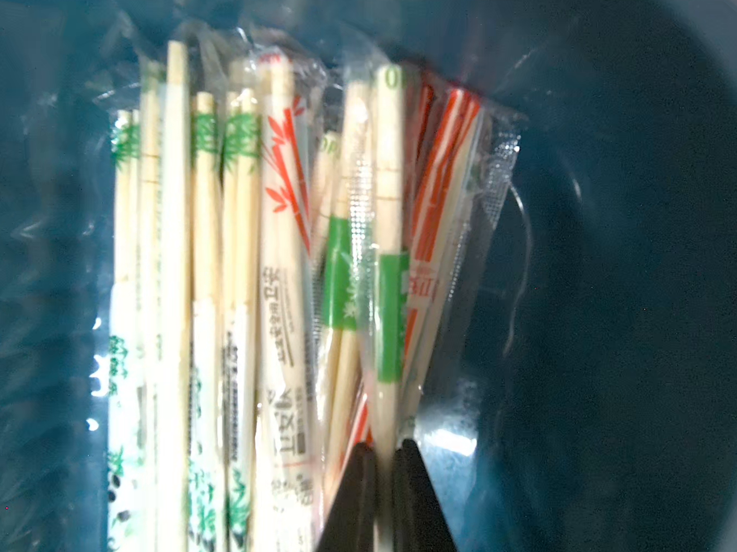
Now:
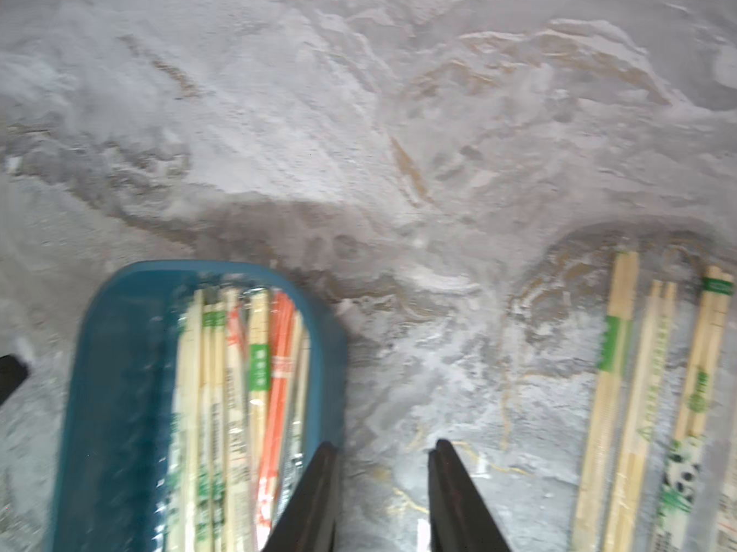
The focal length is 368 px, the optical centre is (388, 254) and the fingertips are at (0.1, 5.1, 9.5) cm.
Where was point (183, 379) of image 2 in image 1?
[134, 268]
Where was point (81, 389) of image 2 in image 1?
out of view
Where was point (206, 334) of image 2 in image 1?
[201, 174]
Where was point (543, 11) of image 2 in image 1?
out of view
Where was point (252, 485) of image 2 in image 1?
[322, 515]
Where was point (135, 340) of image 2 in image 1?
out of view
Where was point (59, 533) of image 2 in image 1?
out of view
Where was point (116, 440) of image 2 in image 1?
out of view
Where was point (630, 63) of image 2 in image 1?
out of view
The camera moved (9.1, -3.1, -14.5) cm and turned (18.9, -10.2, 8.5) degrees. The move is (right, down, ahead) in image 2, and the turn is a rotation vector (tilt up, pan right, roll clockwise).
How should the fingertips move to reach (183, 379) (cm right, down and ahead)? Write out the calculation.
In image 1: (134, 268)
Lens distortion: small, but non-square pixels can throw off triangulation
Depth ≈ 24.7 cm
Right of the camera ≈ -13.8 cm
Down from the camera ≈ 7.8 cm
Offset = (right, down, depth) − fingertips = (-13.8, 7.8, 24.7) − (0.1, 5.1, 9.5) = (-13.9, 2.7, 15.2) cm
Between the fingers? no
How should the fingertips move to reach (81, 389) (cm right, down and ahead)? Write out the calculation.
In image 1: out of view, so can't triangulate
Depth ≈ 22.0 cm
Right of the camera ≈ -18.4 cm
Down from the camera ≈ 7.6 cm
Offset = (right, down, depth) − fingertips = (-18.4, 7.6, 22.0) − (0.1, 5.1, 9.5) = (-18.5, 2.5, 12.5) cm
Between the fingers? no
